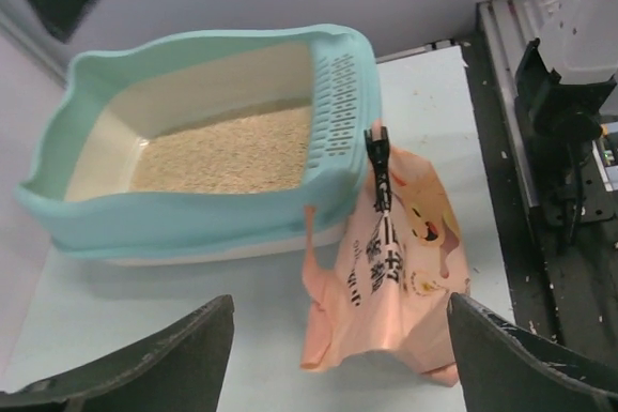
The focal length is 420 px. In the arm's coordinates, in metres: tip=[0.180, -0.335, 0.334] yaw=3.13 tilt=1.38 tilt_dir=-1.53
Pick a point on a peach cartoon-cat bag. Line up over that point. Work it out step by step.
Peach cartoon-cat bag: at (400, 265)
Where the gripper would land: (440, 406)
Offset right in the picture: about -0.004 m
Offset up in the picture: about 0.083 m
Picture right, in the arm's axes = (cos(yaw), sin(yaw)) = (cos(3.13), sin(3.13)) = (-1.000, 0.012)
Picture up, in the arm's axes = (-sin(yaw), cos(yaw)) = (-0.012, -1.000)
Move = offset right * picture right + offset up * picture up = -0.004 * (-1.000, 0.012) + 0.083 * (-0.012, -1.000) = (0.003, -0.083) m
Goal = tip + move = (0.180, -0.335) + (0.003, -0.083) = (0.183, -0.418) m
Distance to move = sqrt(0.003^2 + (-0.083)^2) = 0.083 m
Lined up before moving (within 0.02 m)? 0.083 >= 0.02, so no
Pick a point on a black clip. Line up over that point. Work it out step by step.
Black clip: at (376, 148)
Where the gripper would land: (440, 406)
Offset right in the picture: about -0.014 m
Offset up in the picture: about 0.192 m
Picture right, in the arm's axes = (cos(yaw), sin(yaw)) = (cos(3.13), sin(3.13)) = (-1.000, 0.012)
Picture up, in the arm's axes = (-sin(yaw), cos(yaw)) = (-0.012, -1.000)
Move = offset right * picture right + offset up * picture up = -0.014 * (-1.000, 0.012) + 0.192 * (-0.012, -1.000) = (0.012, -0.192) m
Goal = tip + move = (0.180, -0.335) + (0.012, -0.192) = (0.192, -0.527) m
Distance to move = sqrt(0.012^2 + (-0.192)^2) = 0.192 m
Lined up before moving (within 0.02 m)? 0.192 >= 0.02, so no
